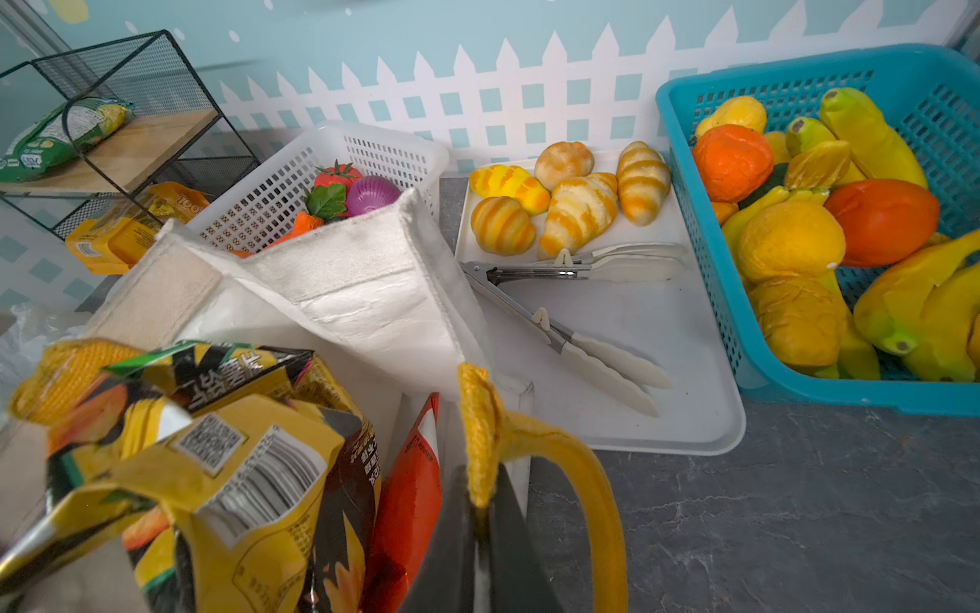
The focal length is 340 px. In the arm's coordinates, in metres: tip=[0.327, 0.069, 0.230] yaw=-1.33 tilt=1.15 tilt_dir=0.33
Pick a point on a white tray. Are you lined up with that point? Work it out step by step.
White tray: at (662, 340)
Going straight down, the gripper lands at: (532, 552)
Error right in the picture ≈ 0.141 m
Error up in the picture ≈ 0.153 m
Picture right, in the arm's axes = (cos(yaw), sin(yaw)) = (cos(-1.33), sin(-1.33)) = (0.238, -0.971)
Picture up, in the arm's axes = (-sin(yaw), cos(yaw)) = (0.971, 0.238)
Move = error right × picture right + error up × picture up = 0.141 × (0.238, -0.971) + 0.153 × (0.971, 0.238) = (0.182, -0.100) m
Target = tip + move = (0.327, 0.069) + (0.182, -0.100) = (0.509, -0.031) m
Distance to move = √(0.182² + (-0.100)²) = 0.208 m
Lined up (within 0.02 m)? 0.208 ≥ 0.02, so no
